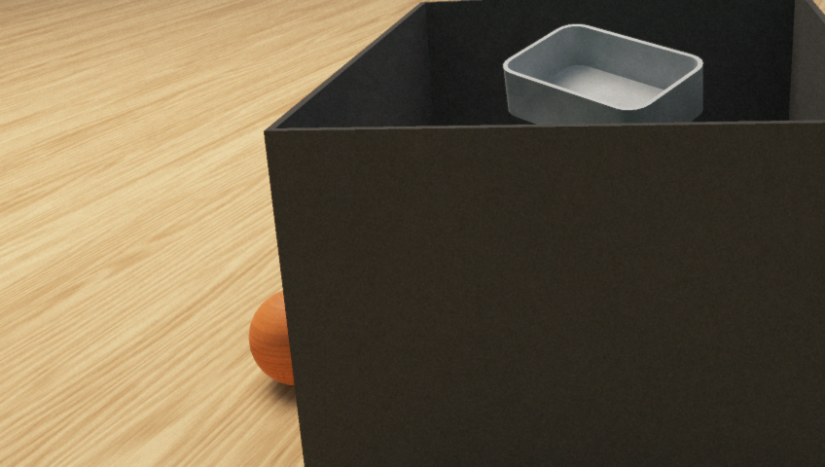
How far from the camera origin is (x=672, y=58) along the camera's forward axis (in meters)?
0.737

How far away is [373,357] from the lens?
1.873 feet

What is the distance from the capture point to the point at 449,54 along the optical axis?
909 millimetres

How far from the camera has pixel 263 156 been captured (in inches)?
51.39

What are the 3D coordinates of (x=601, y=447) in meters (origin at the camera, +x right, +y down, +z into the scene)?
(0.098, 0.111, 0.562)

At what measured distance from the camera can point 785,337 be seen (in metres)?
0.521

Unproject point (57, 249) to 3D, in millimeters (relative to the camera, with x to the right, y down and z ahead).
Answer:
(-342, 15, 1046)

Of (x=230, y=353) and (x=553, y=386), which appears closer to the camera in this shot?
(x=553, y=386)

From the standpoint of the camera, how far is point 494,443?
0.575m

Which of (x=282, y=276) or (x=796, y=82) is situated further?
(x=796, y=82)

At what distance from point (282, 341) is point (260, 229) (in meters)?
0.359

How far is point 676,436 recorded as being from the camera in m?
0.551

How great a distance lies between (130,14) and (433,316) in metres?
2.146

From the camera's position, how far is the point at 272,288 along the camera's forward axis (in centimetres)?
91.8

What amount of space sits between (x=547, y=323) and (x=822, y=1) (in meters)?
1.713

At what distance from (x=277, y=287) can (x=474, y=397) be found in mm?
383

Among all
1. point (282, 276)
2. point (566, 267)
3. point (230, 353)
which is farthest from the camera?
point (230, 353)

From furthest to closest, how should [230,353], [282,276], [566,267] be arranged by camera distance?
[230,353] > [282,276] > [566,267]

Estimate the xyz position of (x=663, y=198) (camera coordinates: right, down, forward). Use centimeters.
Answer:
(11.7, -1.6, 50.9)

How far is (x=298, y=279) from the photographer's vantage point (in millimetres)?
564

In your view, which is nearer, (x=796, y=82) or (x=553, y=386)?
(x=553, y=386)

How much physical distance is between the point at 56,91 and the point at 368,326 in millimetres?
1332

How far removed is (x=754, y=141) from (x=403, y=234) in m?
0.173
